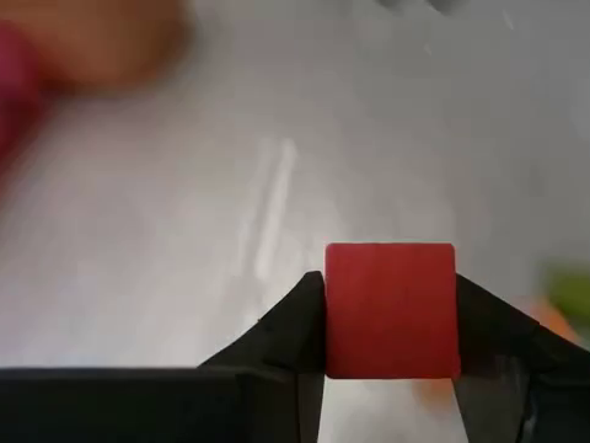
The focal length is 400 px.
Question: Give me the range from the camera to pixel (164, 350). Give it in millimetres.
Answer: 200

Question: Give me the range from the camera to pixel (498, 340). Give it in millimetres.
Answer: 66

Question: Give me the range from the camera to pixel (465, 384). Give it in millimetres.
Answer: 81

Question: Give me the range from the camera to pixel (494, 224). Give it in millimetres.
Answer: 221

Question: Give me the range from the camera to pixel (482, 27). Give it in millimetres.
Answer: 364

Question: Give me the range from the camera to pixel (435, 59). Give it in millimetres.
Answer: 337

